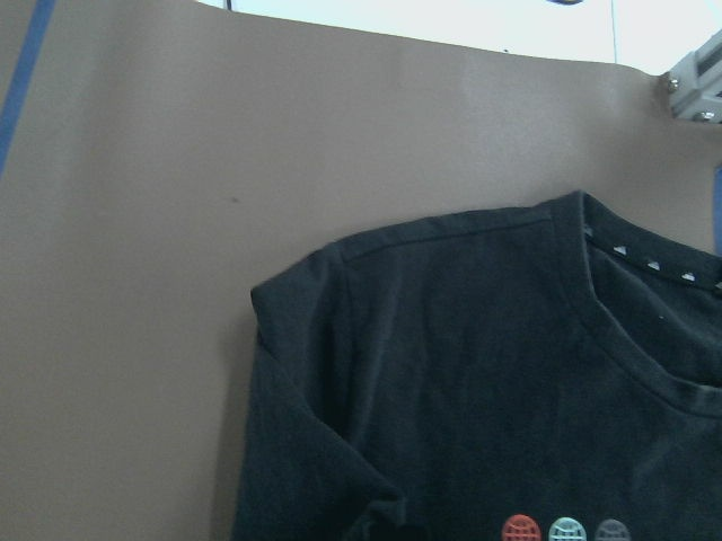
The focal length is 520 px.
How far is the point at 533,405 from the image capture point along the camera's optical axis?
265 millimetres

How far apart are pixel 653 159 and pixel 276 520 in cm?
28.8

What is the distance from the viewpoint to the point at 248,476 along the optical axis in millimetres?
232

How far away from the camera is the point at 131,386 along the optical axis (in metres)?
0.245

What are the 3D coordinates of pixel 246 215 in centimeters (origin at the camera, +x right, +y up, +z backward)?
(-6.0, 3.0, -27.4)

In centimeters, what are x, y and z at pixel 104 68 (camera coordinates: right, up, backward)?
(-14.0, 11.2, -28.5)

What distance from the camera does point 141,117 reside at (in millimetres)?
280

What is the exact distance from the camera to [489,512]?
0.247 metres

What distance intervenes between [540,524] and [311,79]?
10.30 inches

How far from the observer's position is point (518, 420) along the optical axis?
0.262 m

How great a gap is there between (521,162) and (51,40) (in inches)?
10.64

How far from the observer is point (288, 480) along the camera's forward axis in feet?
0.747

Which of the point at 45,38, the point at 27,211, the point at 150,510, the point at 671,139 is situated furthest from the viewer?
the point at 671,139

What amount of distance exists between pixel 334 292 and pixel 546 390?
0.119 meters

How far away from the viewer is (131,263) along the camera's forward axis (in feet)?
0.853

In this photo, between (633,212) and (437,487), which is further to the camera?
(633,212)

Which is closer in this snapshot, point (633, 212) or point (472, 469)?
point (472, 469)

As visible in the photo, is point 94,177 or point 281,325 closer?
point 281,325

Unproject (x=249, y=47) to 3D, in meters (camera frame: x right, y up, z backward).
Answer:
(-0.064, 0.129, -0.299)

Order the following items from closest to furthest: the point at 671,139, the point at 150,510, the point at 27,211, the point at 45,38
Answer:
1. the point at 150,510
2. the point at 27,211
3. the point at 45,38
4. the point at 671,139

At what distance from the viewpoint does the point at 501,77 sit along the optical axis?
0.316 m

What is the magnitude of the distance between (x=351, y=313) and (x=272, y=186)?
0.081 meters

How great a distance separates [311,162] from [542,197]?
0.432 feet
